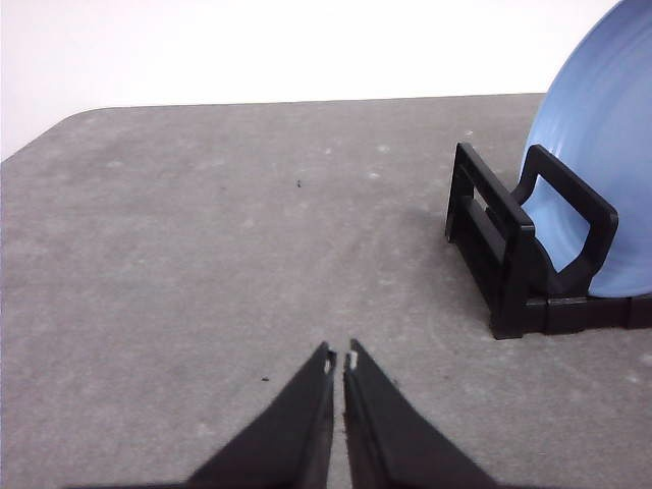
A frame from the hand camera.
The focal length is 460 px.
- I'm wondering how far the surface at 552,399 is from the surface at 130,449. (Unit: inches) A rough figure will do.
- 8 inches
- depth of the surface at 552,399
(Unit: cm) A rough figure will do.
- 24 centimeters
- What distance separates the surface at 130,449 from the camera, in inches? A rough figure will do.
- 9 inches
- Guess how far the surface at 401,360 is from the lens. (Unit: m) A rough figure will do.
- 0.27 meters
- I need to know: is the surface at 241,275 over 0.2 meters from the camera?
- Yes
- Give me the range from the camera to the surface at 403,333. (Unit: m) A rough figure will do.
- 0.29 meters
